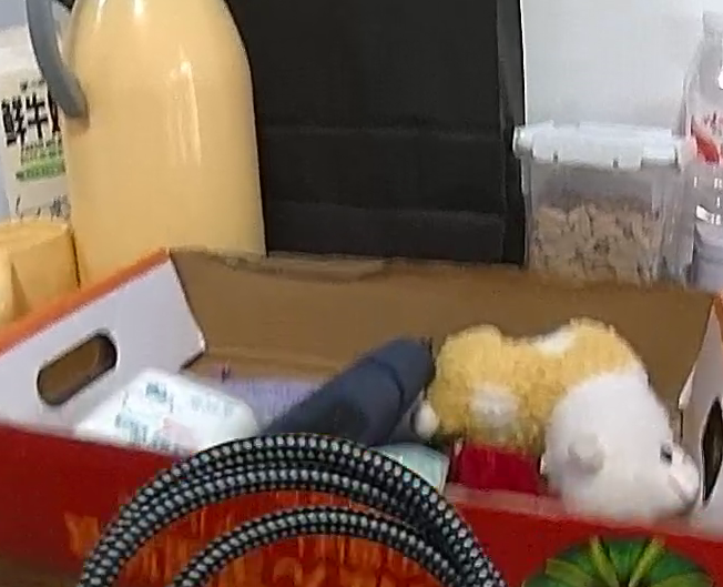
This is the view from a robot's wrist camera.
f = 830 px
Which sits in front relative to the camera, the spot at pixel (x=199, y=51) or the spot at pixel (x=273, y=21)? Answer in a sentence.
The spot at pixel (x=199, y=51) is nearer the lens.
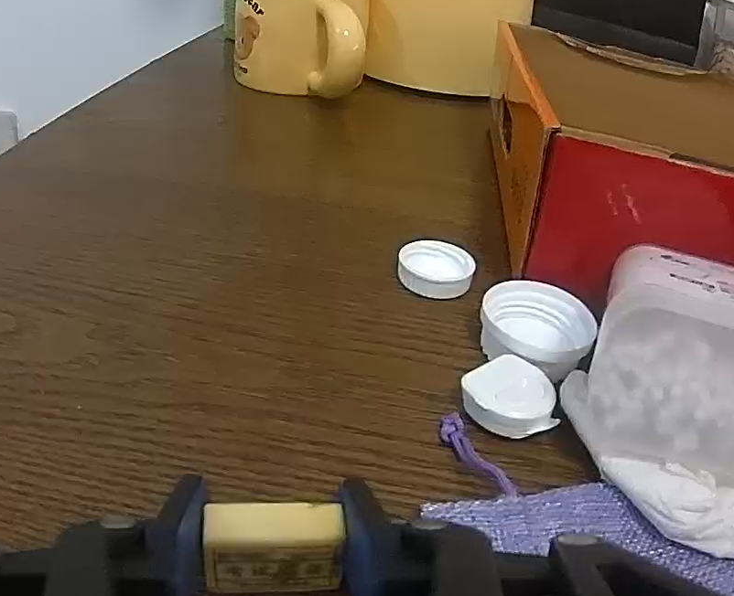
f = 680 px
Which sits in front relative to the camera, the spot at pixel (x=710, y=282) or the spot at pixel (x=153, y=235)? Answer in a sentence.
The spot at pixel (x=710, y=282) is nearer the lens.
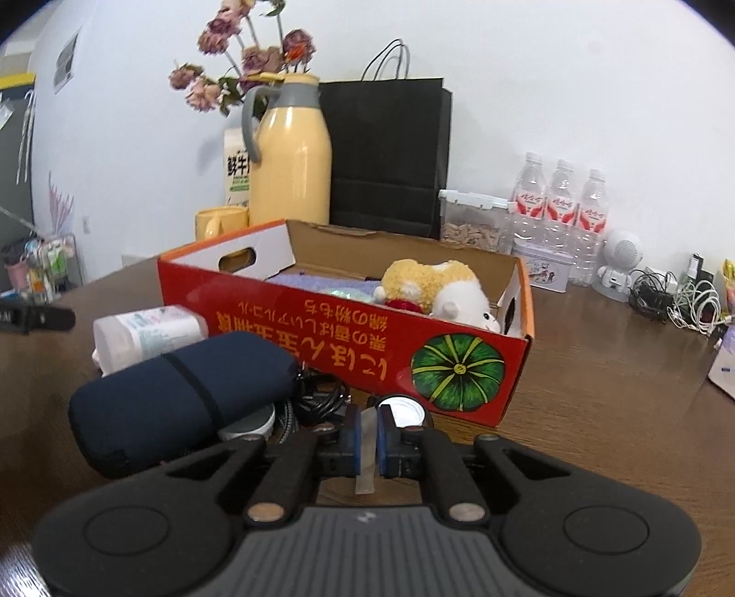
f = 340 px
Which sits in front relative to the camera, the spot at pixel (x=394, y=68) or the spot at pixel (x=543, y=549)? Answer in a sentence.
The spot at pixel (x=543, y=549) is nearer the lens.
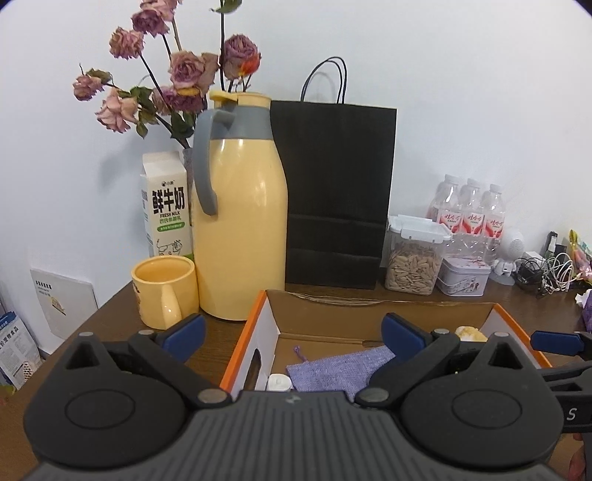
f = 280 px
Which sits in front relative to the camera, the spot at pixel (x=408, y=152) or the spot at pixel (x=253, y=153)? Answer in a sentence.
The spot at pixel (x=253, y=153) is nearer the lens.
